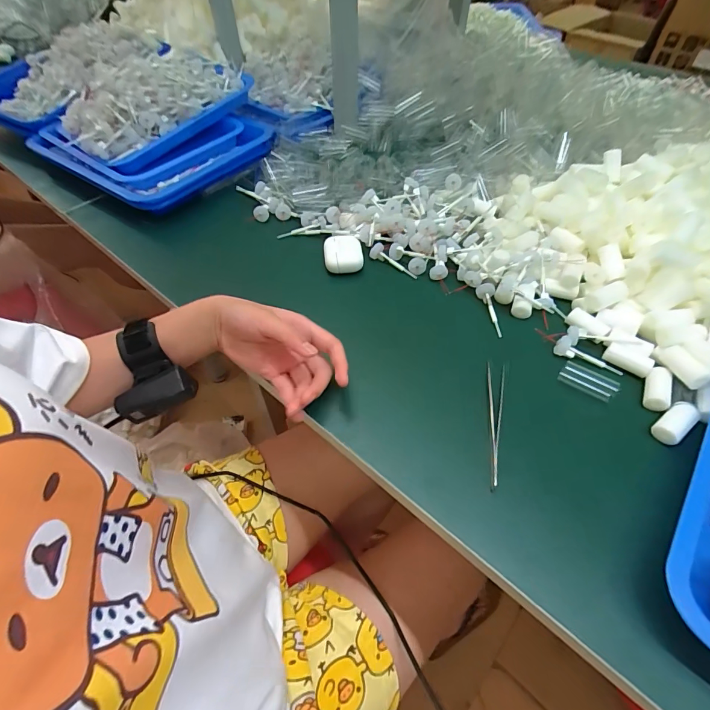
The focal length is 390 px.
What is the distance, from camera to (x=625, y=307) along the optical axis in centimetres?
42.3

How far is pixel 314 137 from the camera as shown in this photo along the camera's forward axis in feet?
2.197

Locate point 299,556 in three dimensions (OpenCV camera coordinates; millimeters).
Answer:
(-74, 269, 525)

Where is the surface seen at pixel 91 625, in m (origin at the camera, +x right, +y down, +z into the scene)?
(-0.145, 0.149, 0.216)

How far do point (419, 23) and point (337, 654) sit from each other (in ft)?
3.093

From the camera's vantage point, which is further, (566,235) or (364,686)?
(566,235)

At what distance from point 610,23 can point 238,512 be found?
2802 mm

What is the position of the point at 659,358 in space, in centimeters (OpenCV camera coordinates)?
(29.5, 0.3, 38.1)

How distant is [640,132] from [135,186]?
0.684 m

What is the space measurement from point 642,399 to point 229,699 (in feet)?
1.391

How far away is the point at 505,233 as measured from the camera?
18.91 inches

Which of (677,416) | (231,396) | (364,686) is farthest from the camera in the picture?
(231,396)

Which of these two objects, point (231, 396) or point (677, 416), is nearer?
point (677, 416)

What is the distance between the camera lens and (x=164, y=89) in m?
0.613

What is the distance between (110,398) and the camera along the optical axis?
14.87 inches

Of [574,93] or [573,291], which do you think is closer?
[573,291]

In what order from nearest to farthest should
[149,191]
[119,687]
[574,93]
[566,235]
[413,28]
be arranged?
[119,687]
[566,235]
[149,191]
[574,93]
[413,28]

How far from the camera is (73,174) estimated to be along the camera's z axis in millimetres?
585

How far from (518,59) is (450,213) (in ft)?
1.323

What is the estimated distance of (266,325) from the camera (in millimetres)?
351

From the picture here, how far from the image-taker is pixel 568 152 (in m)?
0.606

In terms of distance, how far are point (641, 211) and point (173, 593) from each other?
1.983 feet

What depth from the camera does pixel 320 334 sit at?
0.364m
